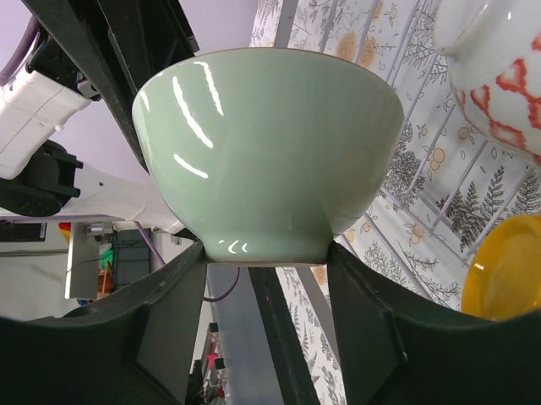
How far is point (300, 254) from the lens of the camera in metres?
0.127

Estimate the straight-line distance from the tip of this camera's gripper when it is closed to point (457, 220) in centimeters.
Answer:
15.3

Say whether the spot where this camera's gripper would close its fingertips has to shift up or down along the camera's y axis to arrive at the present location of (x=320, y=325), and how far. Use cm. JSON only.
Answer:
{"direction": "down", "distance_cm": 12.7}

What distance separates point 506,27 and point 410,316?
0.339 ft

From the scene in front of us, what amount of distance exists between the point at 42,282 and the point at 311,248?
137.79 inches

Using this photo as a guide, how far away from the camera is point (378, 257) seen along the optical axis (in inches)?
12.06

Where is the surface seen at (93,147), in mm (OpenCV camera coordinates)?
(-434, -144, 806)

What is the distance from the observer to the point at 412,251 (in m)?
0.267

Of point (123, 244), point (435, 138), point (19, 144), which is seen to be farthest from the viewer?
point (123, 244)

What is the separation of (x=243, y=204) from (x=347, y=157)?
40 millimetres

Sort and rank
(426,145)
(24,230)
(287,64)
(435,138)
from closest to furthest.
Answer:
(287,64) → (435,138) → (426,145) → (24,230)

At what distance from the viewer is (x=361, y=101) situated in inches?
4.30

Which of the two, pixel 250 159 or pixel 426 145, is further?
pixel 426 145

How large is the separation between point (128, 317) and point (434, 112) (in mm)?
253

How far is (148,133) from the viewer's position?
12.2 cm

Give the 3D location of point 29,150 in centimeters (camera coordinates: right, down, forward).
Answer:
(-26.4, -6.1, 35.9)

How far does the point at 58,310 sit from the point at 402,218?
3.291 metres

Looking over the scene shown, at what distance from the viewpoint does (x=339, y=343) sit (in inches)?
4.77

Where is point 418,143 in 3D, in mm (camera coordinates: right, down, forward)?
(117, -50, 261)

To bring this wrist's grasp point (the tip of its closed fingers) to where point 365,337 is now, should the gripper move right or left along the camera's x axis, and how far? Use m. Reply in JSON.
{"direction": "right", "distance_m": 0.026}

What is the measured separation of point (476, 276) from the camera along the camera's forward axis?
0.452 ft

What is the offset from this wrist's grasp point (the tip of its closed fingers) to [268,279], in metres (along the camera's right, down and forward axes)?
(-0.003, 0.109, 0.430)

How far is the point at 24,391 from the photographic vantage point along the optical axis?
4.3 centimetres

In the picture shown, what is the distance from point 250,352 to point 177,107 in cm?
65.9

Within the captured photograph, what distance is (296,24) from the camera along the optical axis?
0.475 meters

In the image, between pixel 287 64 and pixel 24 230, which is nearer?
pixel 287 64

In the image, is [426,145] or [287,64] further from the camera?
[426,145]
